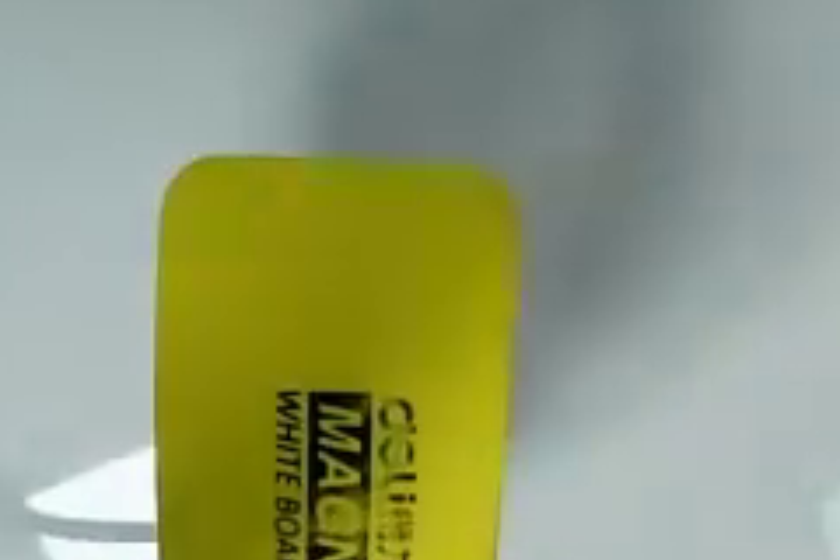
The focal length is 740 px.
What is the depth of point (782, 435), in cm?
18.6
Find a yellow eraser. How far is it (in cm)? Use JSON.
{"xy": [330, 288], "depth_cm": 8.9}
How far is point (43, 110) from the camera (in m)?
0.18
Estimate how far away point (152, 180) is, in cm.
18.1
